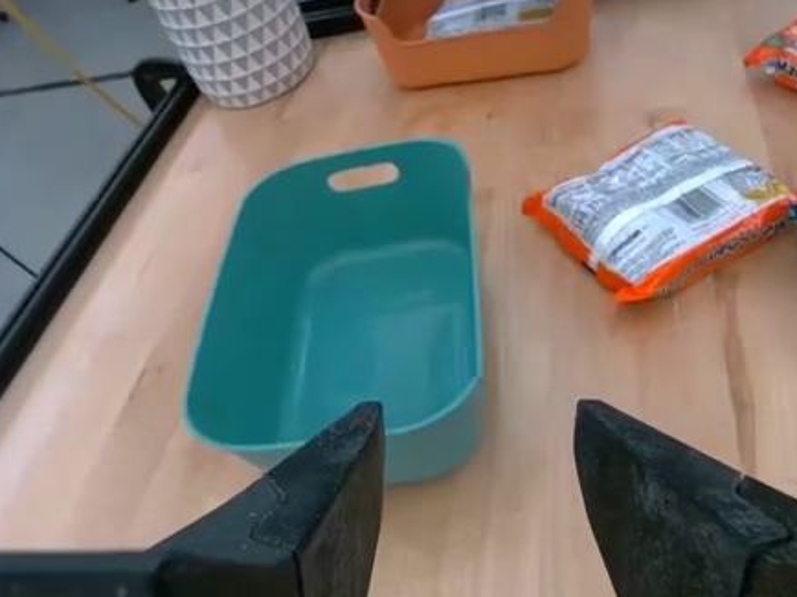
(1) Is the gripper going to be short of the teal bin at [335, 344] even after moving 50 cm in the direction it points?
Solution: No.
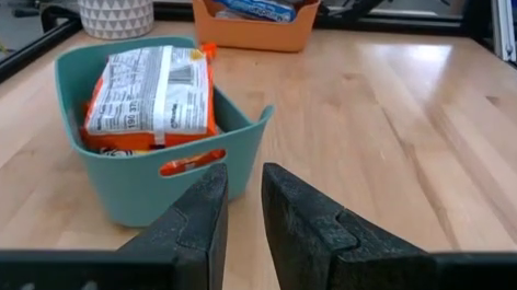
(2) Is the gripper going to be short of the orange-and-white noodle packet at [151, 85] even after moving 10 cm in the direction it points?
Solution: Yes.
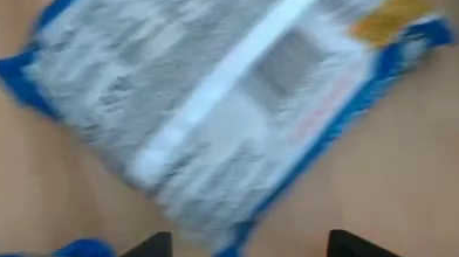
(3) Is the gripper going to be short of the blue-and-white noodle packet at [211, 97] even after moving 0.9 cm in the direction it points?
Solution: Yes.
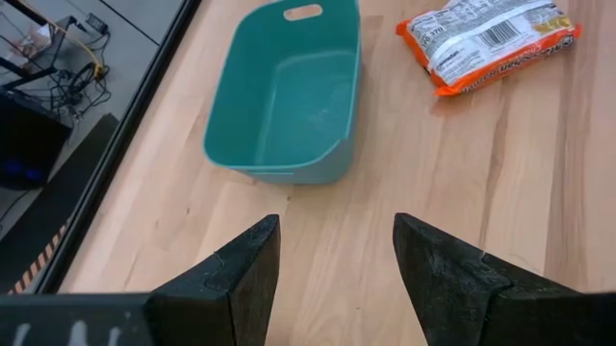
(4) Is the gripper going to be short of the teal bin at [289, 96] even after moving 45 cm in the direction it points?
Solution: No.
